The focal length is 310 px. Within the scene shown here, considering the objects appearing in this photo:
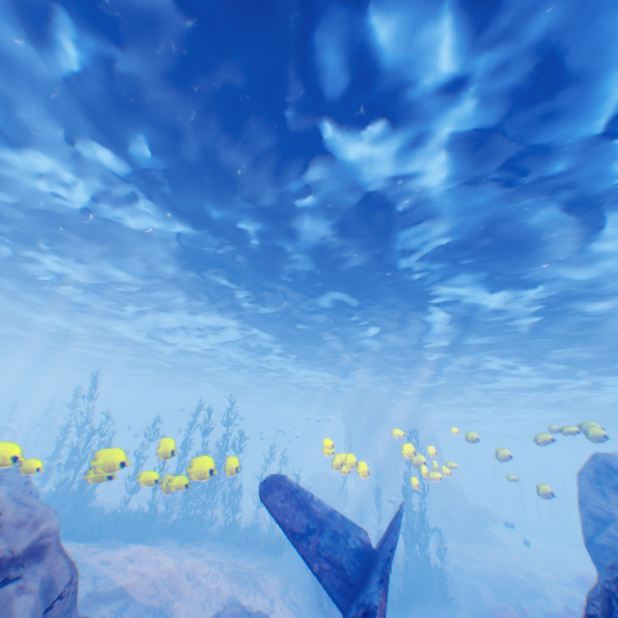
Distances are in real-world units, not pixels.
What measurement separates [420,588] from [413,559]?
111 inches

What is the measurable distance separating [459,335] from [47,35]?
20603 millimetres

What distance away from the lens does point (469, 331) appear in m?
18.1

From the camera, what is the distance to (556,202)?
9.30 meters

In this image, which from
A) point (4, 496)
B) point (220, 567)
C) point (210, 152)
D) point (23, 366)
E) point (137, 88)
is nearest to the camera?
point (4, 496)

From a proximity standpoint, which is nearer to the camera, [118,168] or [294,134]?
[294,134]

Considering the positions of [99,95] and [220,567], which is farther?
[220,567]

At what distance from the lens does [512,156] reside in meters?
8.20

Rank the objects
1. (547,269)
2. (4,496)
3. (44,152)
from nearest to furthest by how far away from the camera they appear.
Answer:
(4,496) < (44,152) < (547,269)

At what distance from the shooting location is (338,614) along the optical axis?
44.4 ft

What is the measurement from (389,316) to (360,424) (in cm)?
2159

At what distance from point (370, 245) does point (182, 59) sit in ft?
26.5

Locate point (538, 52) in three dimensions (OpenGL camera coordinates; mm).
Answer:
(4595, 5137, -6191)

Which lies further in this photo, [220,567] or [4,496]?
[220,567]

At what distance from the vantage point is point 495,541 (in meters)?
28.8

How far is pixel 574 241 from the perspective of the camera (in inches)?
420

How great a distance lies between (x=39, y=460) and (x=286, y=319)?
14.1 m

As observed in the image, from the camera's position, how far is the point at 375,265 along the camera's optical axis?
1334 cm

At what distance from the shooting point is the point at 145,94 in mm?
7934

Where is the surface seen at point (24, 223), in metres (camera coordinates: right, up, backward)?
(-12.74, 3.83, -13.84)

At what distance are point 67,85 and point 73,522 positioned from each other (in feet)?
62.9

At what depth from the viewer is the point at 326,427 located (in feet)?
256

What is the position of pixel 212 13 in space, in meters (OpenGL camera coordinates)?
(-1.95, 6.01, -6.27)
